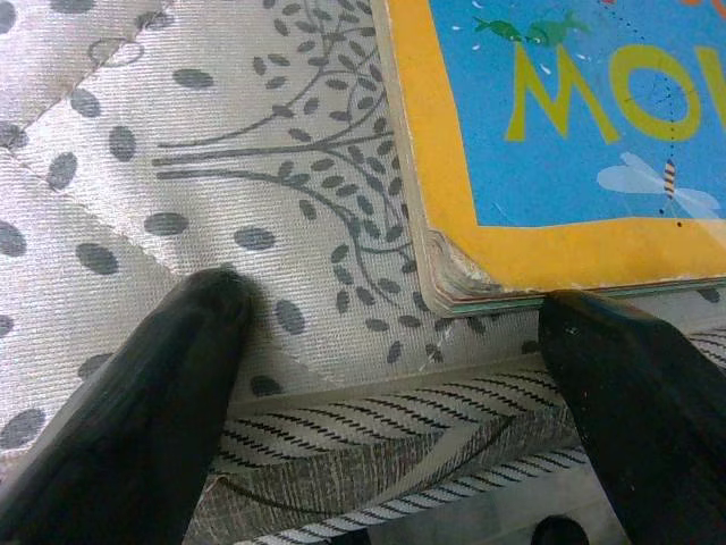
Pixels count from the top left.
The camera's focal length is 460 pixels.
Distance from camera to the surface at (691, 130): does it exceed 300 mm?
no
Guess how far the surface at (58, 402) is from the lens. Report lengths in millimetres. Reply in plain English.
Seen from the camera, the surface at (58, 402) lies at a depth of 85 mm.
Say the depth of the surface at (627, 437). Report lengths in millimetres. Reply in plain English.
The surface at (627, 437) has a depth from the camera of 70 mm.
